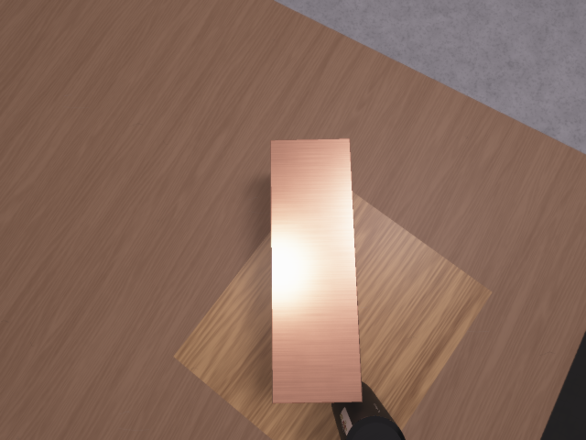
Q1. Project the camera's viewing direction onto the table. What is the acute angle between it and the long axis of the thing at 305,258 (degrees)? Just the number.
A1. 3

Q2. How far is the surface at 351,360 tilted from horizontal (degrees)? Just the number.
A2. 0

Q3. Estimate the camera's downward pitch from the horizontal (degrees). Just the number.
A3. 80

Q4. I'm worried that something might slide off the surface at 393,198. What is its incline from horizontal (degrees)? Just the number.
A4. 0

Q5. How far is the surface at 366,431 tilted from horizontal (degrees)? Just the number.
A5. 1

